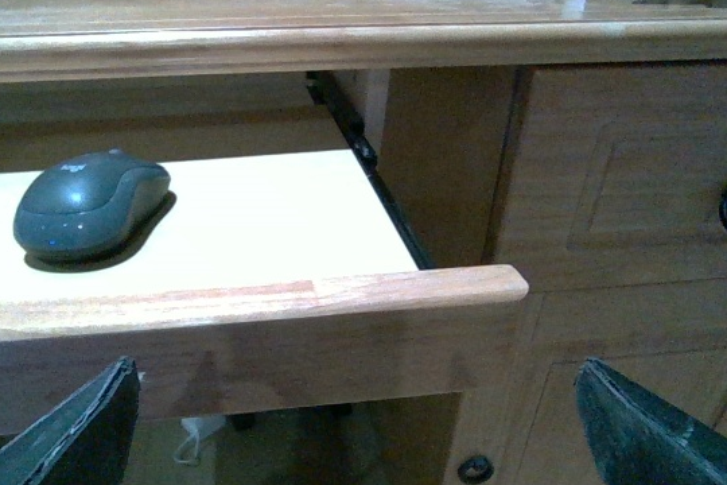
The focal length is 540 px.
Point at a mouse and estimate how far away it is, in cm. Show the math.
Location: (85, 205)
Endpoints: (49, 168), (128, 240)
Size in pixels = sqrt((128 - 49)^2 + (240 - 168)^2) = 107 px
Real size ≈ 5.1 cm
Depth = focal length * real size / size in pixels = 540 * 5.1 / 107 = 25.7 cm
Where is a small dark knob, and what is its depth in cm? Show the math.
Location: (477, 468)
Endpoints: (461, 478), (490, 463)
Size in pixels = sqrt((490 - 461)^2 + (478 - 463)^2) = 33 px
Real size ≈ 3.7 cm
Depth = focal length * real size / size in pixels = 540 * 3.7 / 33 = 60.5 cm
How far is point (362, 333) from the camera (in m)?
0.20
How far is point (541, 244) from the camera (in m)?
0.45
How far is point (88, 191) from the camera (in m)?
0.24
